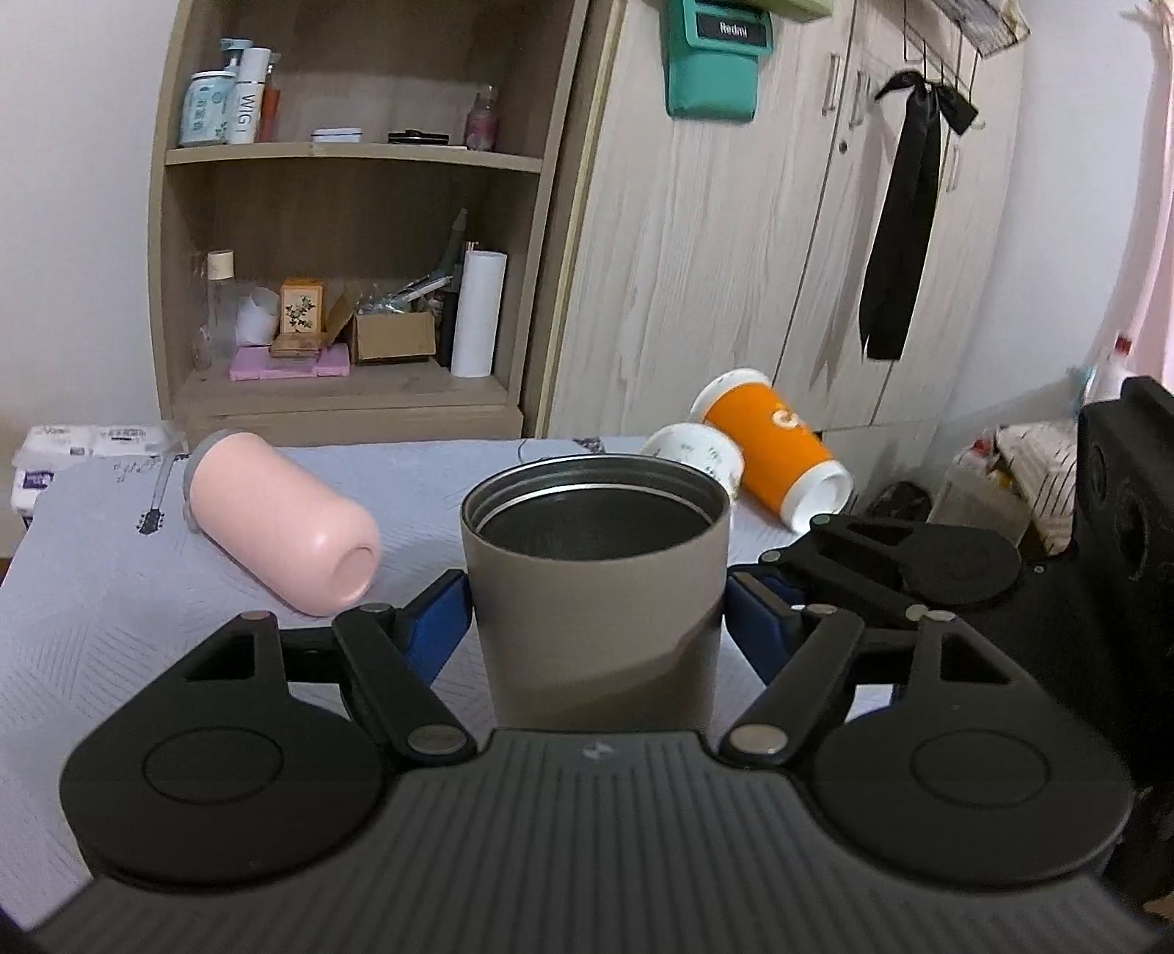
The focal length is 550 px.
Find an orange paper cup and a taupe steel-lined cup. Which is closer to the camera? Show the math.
Orange paper cup: at (778, 448), depth ≈ 39.7 cm
Taupe steel-lined cup: at (596, 588), depth ≈ 11.0 cm
Depths: 11.0 < 39.7
Answer: taupe steel-lined cup
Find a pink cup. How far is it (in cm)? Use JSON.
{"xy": [282, 522], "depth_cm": 21.4}
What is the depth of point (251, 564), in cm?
22.2
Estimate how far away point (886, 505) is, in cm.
122.6
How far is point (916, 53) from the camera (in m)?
0.64
